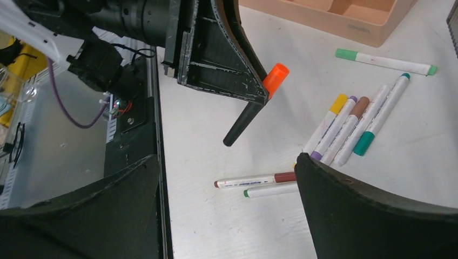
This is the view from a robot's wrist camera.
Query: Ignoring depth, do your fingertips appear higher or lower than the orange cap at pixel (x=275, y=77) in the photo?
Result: lower
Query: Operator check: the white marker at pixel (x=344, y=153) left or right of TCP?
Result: right
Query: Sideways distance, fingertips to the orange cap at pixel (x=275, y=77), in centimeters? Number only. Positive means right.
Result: 4.4
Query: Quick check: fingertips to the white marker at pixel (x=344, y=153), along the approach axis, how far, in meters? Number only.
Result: 0.081
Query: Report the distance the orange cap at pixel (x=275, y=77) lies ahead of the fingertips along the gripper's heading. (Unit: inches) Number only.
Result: 3.8
